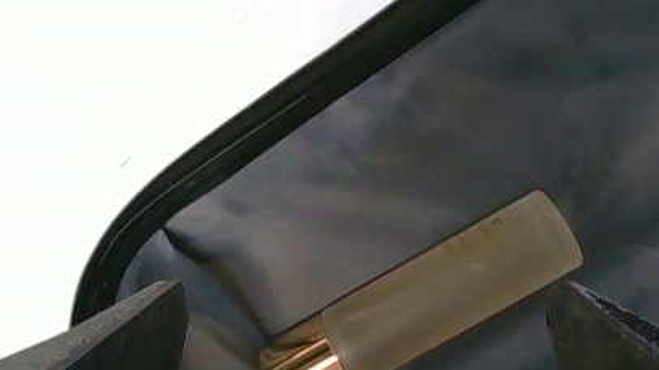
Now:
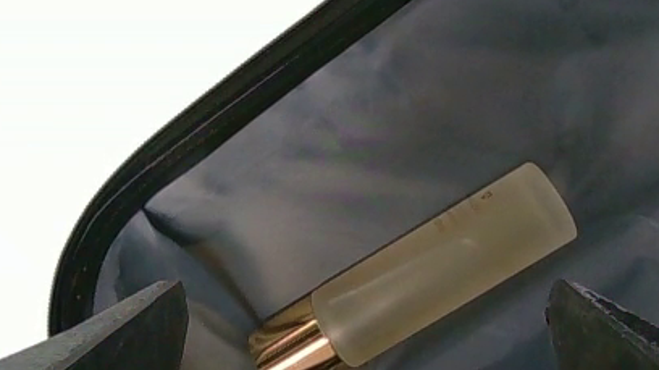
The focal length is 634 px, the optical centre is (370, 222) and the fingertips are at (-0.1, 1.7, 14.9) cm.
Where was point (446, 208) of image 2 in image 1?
[456, 233]
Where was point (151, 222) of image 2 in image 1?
[170, 240]
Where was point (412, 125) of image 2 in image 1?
[427, 153]
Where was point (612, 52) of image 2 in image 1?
[621, 87]
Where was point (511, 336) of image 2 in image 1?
[517, 359]
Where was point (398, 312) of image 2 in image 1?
[406, 332]
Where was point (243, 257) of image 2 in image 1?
[256, 276]
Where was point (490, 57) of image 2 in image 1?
[503, 89]
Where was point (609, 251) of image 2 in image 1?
[614, 279]
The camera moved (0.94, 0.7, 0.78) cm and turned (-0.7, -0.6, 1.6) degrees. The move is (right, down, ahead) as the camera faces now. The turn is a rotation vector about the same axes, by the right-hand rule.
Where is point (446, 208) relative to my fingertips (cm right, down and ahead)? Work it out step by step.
In image 1: (456, 233)
Lens distortion: small
Corrected for the turn = (456, 233) rotated by (0.7, 0.6, -1.6) degrees = (463, 223)
Shift in x = 463 - 446 = 17 px
Pixels from centre = 463 - 370 = 93 px
Depth = (focal length * move right - pixels from centre * move ahead) / shift = (634 * 0.94 - 93 * 0.78) / 17 = (595.96 - 72.54) / 17 = 523.42 / 17 = 30.8 cm
Right of the camera = (x - centre x) * depth / focal length = (446 - 370) * 30.8 / 634 = 3.7 cm
Down from the camera = (y - centre y) * depth / focal length = (208 - 222) * 30.8 / 634 = -0.7 cm
From the fingertips = (right, down, depth) - fingertips = (3.7, -0.7, 30.8) - (-0.1, 1.7, 14.9) = (3.8, -2.4, 15.9) cm
Is that point where the fingertips would close? no
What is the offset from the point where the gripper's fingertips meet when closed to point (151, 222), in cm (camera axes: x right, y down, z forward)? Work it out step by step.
In image 1: (170, 240)
Lens distortion: small
Corrected for the turn = (170, 240) rotated by (0.7, 0.6, -1.6) degrees = (178, 238)
Shift in x = 178 - 151 = 27 px
Pixels from centre = 178 - 370 = -192 px
Depth = (focal length * move right - pixels from centre * move ahead) / shift = (634 * 0.94 - (-192) * 0.78) / 27 = (595.96 - (-149.76)) / 27 = 745.72 / 27 = 27.6 cm
Right of the camera = (x - centre x) * depth / focal length = (151 - 370) * 27.6 / 634 = -9.5 cm
Down from the camera = (y - centre y) * depth / focal length = (222 - 222) * 27.6 / 634 = 0.0 cm
From the fingertips = (right, down, depth) - fingertips = (-9.5, 0.0, 27.6) - (-0.1, 1.7, 14.9) = (-9.4, -1.7, 12.7) cm
Is that point where the fingertips would close? no
